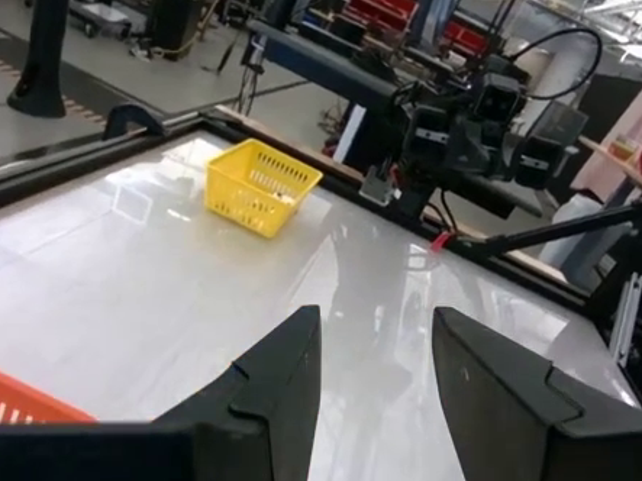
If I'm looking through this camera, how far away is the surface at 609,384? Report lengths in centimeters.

Around 59 centimeters.

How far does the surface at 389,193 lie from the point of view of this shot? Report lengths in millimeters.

Around 808 millimeters.

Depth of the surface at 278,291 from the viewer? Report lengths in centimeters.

Around 47 centimeters.

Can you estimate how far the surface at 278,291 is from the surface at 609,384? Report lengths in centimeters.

Around 45 centimeters.

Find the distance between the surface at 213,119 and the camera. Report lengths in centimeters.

Around 79 centimeters.

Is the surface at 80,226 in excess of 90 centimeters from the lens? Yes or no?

No.

